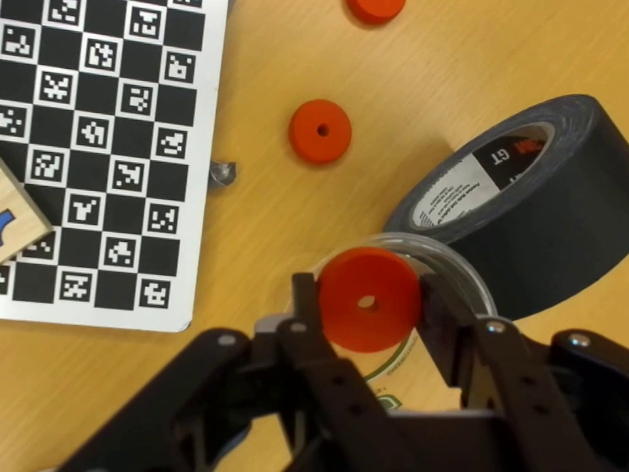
Q1. Looking at this photo, is the black tape roll @ [568, 222] farther from the camera than point [429, 309]? (Y/N)
A1. Y

Q2. Who's farther from the camera here, the red token @ [369, 300] or point [82, 265]? Answer in a sentence.
A2. Point [82, 265] lies farther out.

Q3. Check whether the distance from the camera to point [489, 338] exceeds 3 in. (Y/N)
A3. Y

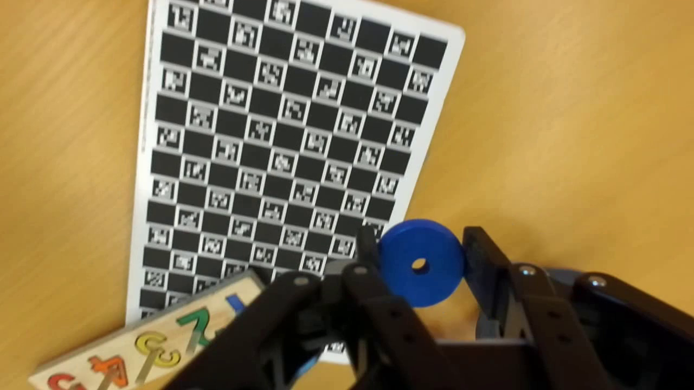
Q4. Looking at this photo, is the checkered board @ [293, 135] farther from the camera than the blue token @ [419, 275]? (Y/N)
A4. Y

Q5. Who's farther from the camera here, point [199, 93] or the wooden numbered peg board @ [162, 347]? Answer in a sentence.
A5. The wooden numbered peg board @ [162, 347] lies farther out.

Q6. Check whether the distance from the camera to point [302, 181] exceeds 25 in. (Y/N)
A6. N

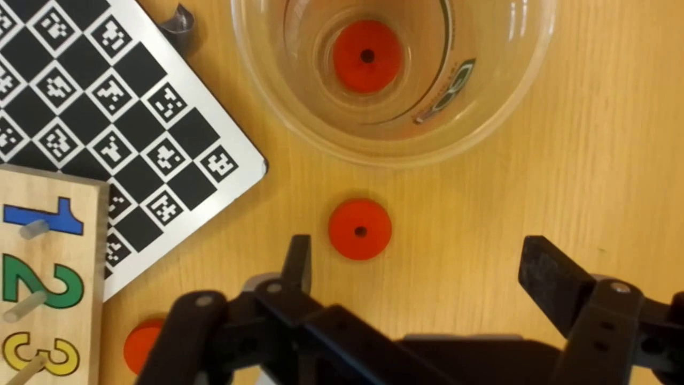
Q7. Check whether the distance from the camera to the red token @ [359, 230] exceeds 20 in. (Y/N)
A7. N

